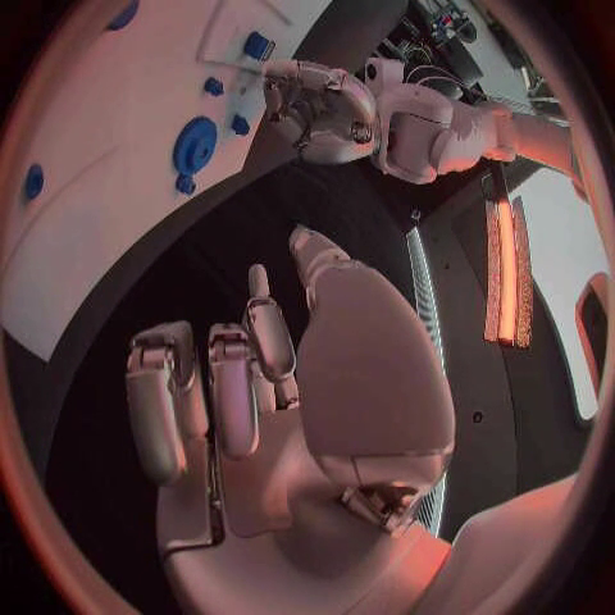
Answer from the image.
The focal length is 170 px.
Q: Estimate how far from the lens point (x=420, y=223) is. In m, please.
A: About 2.239m.
Q: From the camera's point of view, which is nearer: point (x=231, y=137) or point (x=180, y=227)?
A: Point (x=231, y=137).
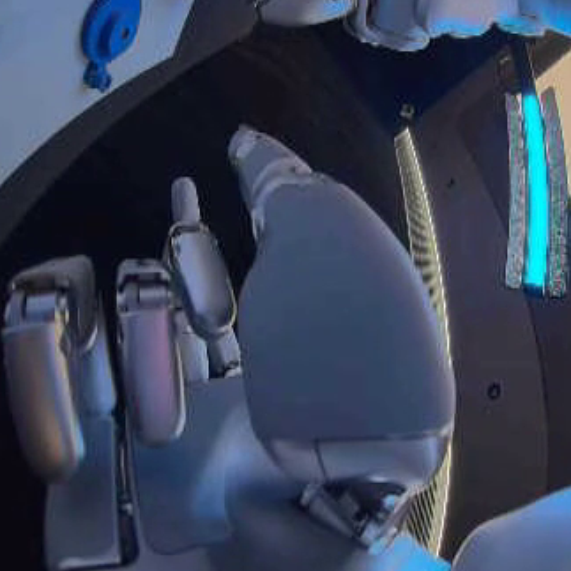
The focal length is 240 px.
Q: Estimate how far from the lens point (x=52, y=119) is. In m, please.
A: About 0.112m.
Q: From the camera's point of view, which is nearer: point (x=175, y=9) or point (x=448, y=89)?
A: Point (x=175, y=9).
